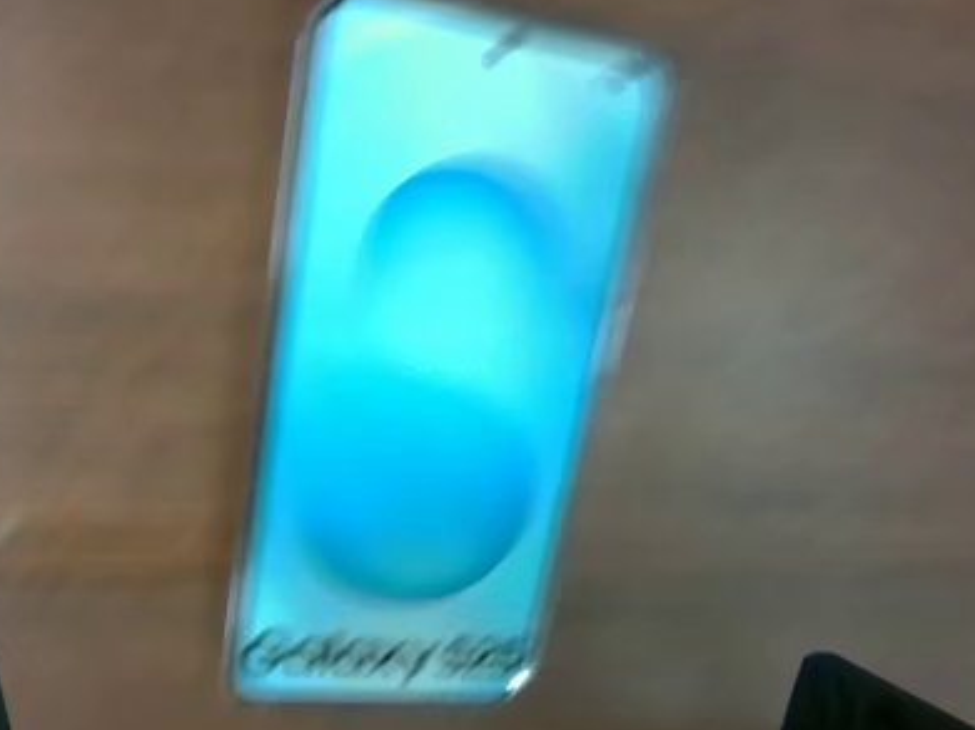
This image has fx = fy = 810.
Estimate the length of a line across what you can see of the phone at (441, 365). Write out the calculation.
Actual size ≈ 6.9 cm
Edges: (276, 331), (591, 397)
Apparent size = √((591 − 276)² + (397 − 331)²) = 322 px
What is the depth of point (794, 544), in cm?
21.5
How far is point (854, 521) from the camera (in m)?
0.218
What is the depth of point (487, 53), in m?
0.150
